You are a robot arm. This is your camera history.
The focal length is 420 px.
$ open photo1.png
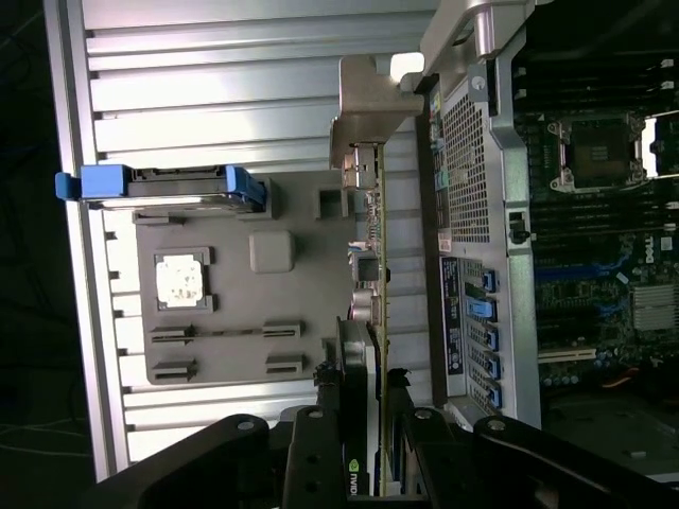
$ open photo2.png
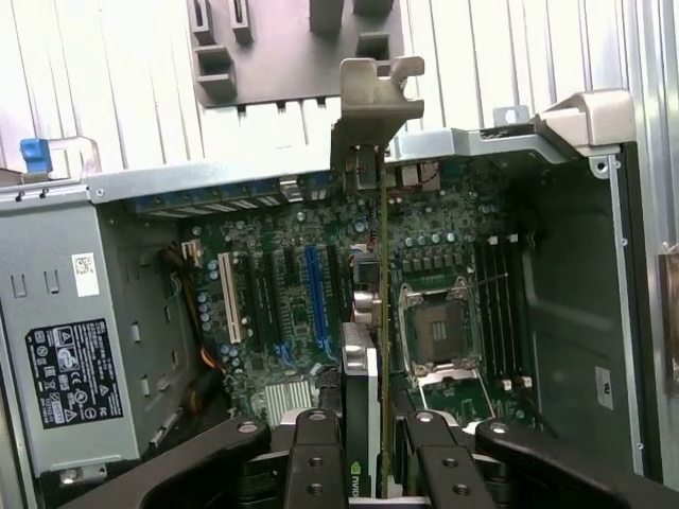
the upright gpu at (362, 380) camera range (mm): 130
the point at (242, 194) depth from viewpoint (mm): 292
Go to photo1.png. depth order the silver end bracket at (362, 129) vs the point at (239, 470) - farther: silver end bracket at (362, 129)
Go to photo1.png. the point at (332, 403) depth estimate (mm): 120
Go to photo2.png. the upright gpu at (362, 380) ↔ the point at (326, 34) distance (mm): 383
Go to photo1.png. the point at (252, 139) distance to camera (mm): 419
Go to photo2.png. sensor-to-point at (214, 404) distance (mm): 357
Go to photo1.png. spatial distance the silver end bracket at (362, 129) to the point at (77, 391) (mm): 1508
